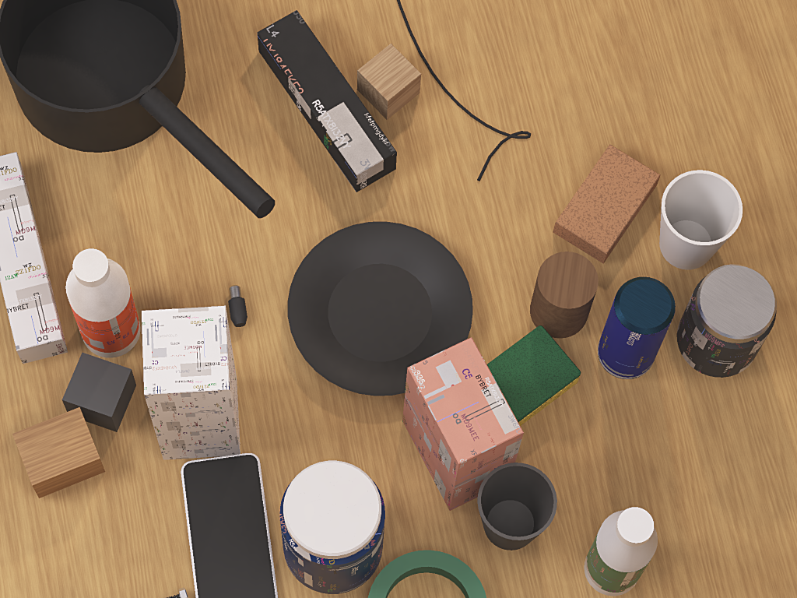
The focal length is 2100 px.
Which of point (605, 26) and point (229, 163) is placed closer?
point (229, 163)

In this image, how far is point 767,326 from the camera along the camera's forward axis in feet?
6.015

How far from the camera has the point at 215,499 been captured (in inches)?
73.55

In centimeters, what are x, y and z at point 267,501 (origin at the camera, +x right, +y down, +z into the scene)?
(-11.7, 18.1, 187.7)

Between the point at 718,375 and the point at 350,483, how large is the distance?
15.16 inches

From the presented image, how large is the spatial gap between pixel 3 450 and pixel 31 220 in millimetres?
212

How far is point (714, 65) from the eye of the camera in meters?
2.037

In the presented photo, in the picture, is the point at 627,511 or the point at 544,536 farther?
the point at 544,536

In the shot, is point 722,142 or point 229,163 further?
point 722,142

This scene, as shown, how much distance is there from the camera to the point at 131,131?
6.440ft

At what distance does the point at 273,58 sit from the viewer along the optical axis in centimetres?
199.0

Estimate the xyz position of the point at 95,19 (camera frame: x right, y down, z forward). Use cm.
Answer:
(-29.4, -27.1, 203.3)

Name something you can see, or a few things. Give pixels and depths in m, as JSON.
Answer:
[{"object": "block", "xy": [388, 81], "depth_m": 1.975}, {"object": "can", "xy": [636, 327], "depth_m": 1.801}]

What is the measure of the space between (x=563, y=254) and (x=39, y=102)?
0.495 meters

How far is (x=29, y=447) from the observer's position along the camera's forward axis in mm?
1843

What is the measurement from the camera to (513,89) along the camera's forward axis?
6.637ft

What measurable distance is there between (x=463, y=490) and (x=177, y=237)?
37.1 cm

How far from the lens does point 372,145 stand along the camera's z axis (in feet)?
6.409
